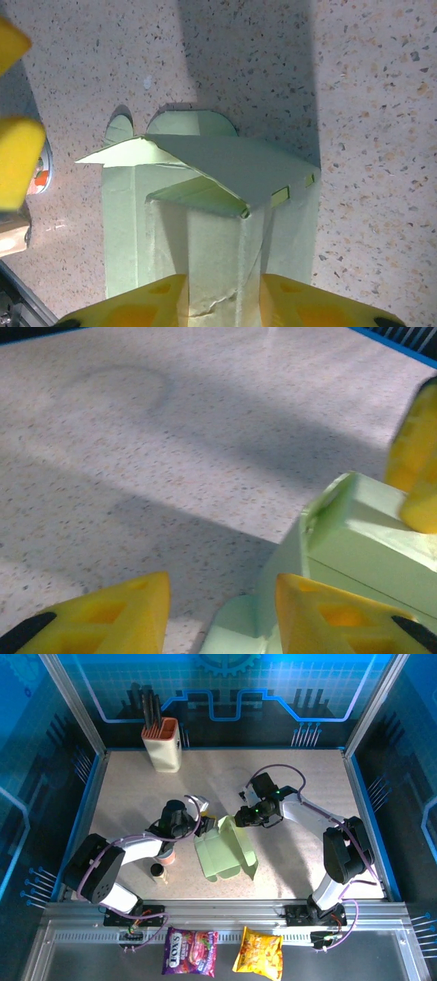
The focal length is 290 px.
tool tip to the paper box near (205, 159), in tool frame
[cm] I'd say 0.7 cm left, 3.4 cm up and 2.7 cm forward.
